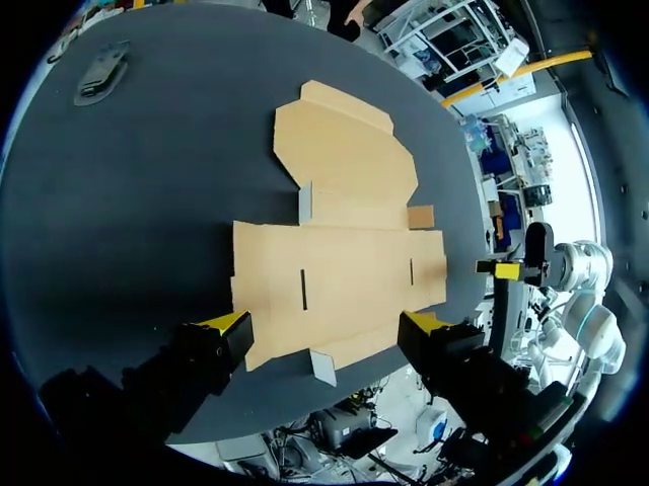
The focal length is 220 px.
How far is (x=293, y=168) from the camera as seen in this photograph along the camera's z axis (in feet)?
0.752

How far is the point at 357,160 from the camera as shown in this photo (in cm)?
28.5

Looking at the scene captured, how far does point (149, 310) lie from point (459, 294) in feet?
1.876

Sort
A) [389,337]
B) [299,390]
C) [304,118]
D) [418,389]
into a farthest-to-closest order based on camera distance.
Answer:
[418,389] > [389,337] > [304,118] > [299,390]

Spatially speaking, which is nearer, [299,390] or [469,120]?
[299,390]

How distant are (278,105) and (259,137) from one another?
5.8cm

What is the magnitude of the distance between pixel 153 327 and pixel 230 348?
5.24 inches

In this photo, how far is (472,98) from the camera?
2.606 metres

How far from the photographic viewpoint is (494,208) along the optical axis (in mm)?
3036

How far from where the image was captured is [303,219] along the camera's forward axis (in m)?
0.223

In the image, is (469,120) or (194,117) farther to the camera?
(469,120)

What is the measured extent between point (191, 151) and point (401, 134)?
0.358 metres

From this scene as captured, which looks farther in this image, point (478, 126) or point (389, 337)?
point (478, 126)

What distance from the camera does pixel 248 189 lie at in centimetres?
20.3

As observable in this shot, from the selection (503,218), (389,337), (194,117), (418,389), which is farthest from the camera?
(503,218)

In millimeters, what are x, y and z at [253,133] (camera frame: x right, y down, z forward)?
(-82, -117, 210)

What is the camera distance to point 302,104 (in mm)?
246

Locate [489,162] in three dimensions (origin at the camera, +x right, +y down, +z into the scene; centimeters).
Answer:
(317.4, -146.2, 309.7)

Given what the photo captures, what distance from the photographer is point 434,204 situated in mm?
393

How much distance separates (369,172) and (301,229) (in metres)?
0.140

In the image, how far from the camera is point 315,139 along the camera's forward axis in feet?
0.822

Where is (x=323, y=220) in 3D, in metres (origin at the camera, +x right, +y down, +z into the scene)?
(-0.003, -0.020, 0.245)

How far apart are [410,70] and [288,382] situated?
10.695ft
